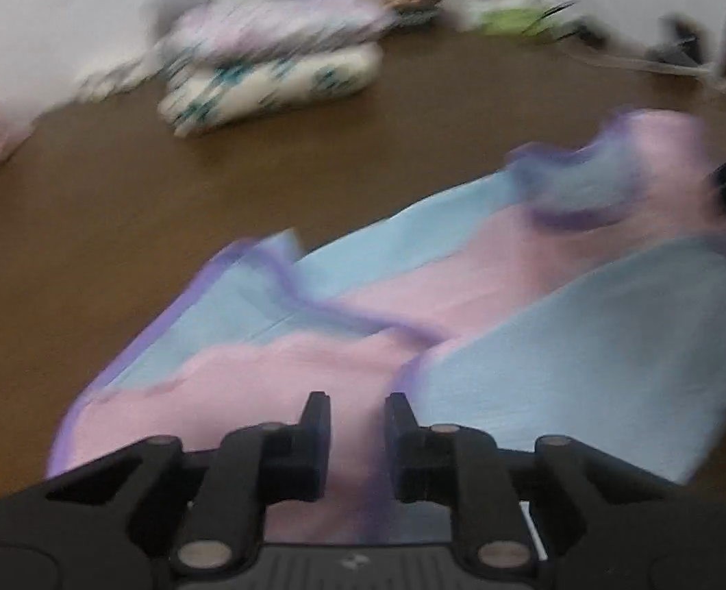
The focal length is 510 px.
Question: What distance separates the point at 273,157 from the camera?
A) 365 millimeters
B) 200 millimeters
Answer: A

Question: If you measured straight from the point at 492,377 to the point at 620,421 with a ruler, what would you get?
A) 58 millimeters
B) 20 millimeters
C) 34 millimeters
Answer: A

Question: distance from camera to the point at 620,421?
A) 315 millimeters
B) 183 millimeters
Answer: B

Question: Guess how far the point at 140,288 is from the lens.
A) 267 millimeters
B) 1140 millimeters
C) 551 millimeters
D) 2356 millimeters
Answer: A

